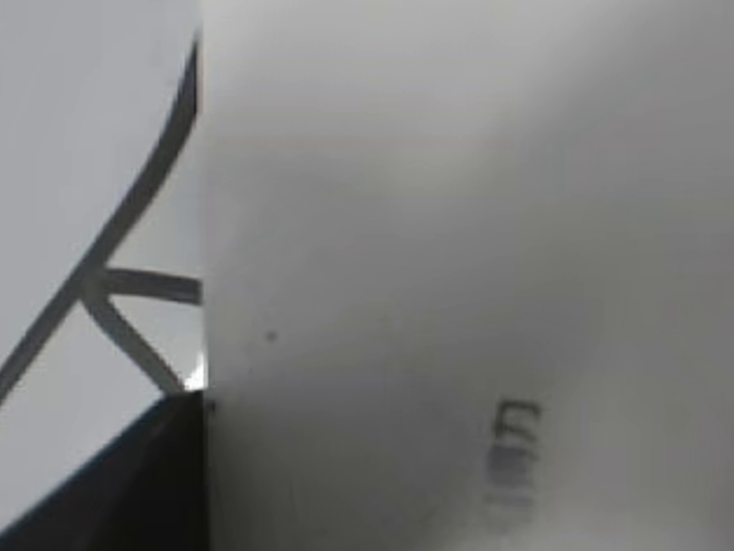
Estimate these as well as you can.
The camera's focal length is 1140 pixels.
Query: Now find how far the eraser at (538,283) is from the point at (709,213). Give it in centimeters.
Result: About 1.8 centimeters apart.
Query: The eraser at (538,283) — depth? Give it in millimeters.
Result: Around 111 millimeters.
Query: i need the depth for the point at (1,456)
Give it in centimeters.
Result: Maybe 17.0 centimeters.
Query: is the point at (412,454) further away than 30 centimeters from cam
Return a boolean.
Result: False
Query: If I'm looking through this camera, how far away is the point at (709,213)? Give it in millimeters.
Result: It's 107 millimeters away.
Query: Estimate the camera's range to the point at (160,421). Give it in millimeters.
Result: 111 millimeters.
